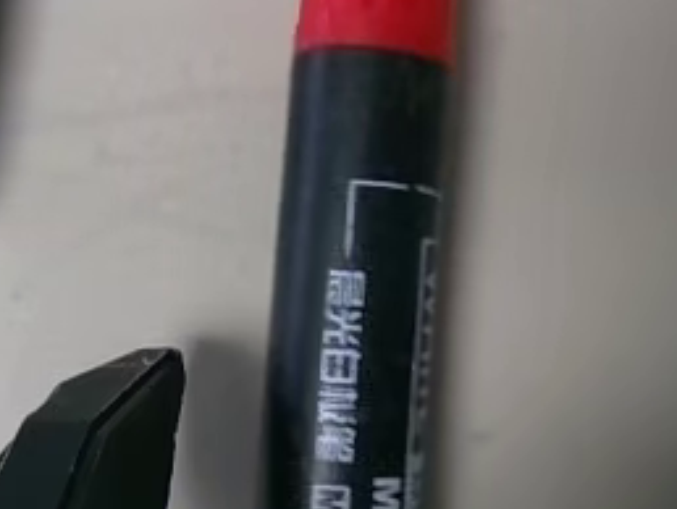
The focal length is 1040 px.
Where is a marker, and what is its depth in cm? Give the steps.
Position in the image: (347, 405)
Edge pixels: (277, 262), (437, 275)
Apparent span = sqrt((437 - 277)^2 + (275 - 262)^2) = 161 px
Real span ≈ 1.8 cm
Distance from the camera = focal length * real span / apparent span = 1040 * 1.8 / 161 = 11.6 cm
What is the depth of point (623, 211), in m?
0.124
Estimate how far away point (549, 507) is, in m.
0.125
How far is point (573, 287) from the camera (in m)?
0.124
